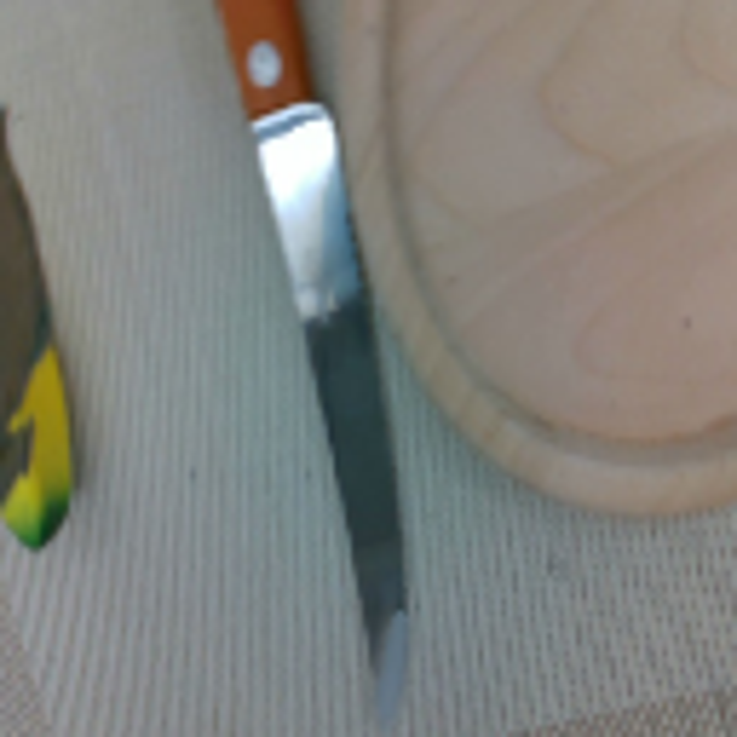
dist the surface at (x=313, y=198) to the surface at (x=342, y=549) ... 0.070 m
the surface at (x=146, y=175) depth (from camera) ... 0.165 m
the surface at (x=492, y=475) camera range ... 0.183 m
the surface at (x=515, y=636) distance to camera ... 0.193 m
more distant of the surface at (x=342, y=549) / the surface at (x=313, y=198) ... the surface at (x=342, y=549)
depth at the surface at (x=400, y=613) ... 0.190 m
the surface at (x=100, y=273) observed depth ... 0.170 m
